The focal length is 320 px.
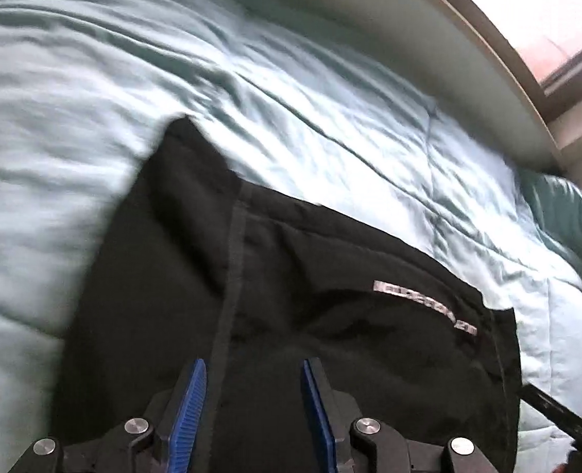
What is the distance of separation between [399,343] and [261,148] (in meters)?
0.222

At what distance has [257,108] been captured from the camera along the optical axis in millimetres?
333

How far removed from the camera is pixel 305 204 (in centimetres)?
24.3

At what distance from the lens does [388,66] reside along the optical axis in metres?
0.511

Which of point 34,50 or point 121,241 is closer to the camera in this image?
point 121,241

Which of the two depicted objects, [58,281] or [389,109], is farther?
[389,109]

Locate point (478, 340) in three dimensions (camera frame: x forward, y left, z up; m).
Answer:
(0.308, -0.222, -0.110)

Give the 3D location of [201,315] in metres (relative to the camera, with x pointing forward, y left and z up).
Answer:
(0.170, 0.050, -0.044)

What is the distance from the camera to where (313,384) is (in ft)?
0.309

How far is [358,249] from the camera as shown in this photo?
0.793 ft

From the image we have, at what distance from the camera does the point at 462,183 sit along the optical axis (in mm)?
543

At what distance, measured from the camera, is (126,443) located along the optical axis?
2.25 inches

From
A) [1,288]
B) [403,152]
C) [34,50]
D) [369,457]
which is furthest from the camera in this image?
[403,152]

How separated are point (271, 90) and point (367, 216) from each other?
188mm

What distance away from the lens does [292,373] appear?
0.591 ft

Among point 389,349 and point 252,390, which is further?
point 389,349

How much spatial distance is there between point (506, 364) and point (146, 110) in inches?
21.10

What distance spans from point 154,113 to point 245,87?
0.388 ft

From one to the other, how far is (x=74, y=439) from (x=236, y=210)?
174 millimetres

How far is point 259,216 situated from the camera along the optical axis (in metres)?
0.219

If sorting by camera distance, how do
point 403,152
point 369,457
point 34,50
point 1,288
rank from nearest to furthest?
point 369,457 < point 1,288 < point 34,50 < point 403,152

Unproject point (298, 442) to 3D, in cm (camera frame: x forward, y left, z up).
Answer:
(15.6, -0.7, -11.8)

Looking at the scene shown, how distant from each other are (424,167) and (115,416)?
533 mm
